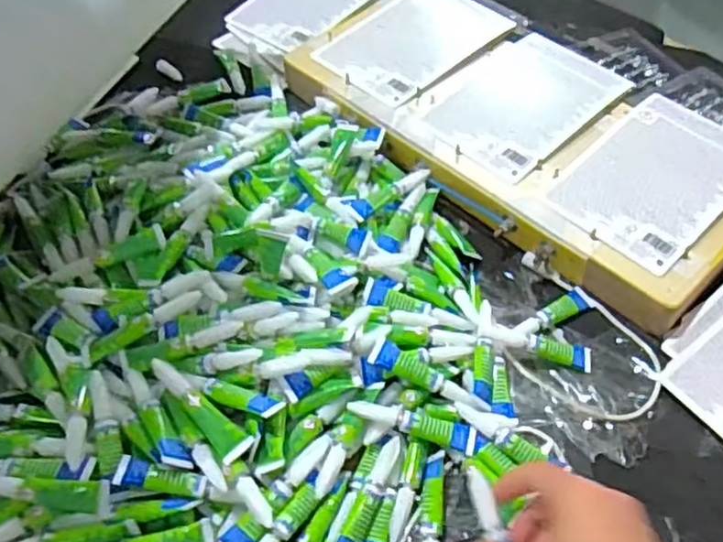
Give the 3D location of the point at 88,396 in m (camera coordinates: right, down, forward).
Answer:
(-0.164, 0.077, 0.448)

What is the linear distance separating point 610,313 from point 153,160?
0.39 meters

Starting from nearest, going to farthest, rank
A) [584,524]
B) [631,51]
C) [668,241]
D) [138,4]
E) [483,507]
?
[584,524], [483,507], [668,241], [138,4], [631,51]

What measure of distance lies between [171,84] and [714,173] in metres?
0.51

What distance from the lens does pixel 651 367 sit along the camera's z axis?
0.48m

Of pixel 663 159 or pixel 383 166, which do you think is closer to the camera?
pixel 663 159

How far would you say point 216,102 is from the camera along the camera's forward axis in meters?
0.68

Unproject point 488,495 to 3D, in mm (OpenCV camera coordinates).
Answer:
(70, 122, 377)

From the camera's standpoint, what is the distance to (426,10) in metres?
0.70

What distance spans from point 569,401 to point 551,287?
0.10m

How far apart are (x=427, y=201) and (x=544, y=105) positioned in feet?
0.45

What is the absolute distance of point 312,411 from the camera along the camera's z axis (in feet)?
1.47

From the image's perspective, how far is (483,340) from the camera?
480 mm

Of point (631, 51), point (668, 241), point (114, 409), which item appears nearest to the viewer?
point (114, 409)

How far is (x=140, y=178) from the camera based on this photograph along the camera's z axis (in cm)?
59.9

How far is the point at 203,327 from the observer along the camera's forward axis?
46.6cm

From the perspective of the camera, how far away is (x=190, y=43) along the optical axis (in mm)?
753

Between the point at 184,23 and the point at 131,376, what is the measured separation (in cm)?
45.2

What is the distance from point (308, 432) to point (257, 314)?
3.32 inches

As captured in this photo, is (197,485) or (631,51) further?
(631,51)

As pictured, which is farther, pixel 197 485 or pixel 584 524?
pixel 197 485

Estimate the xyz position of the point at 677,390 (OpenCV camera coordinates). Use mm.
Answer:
(216, 82, 463)

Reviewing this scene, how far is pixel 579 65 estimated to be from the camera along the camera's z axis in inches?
24.77
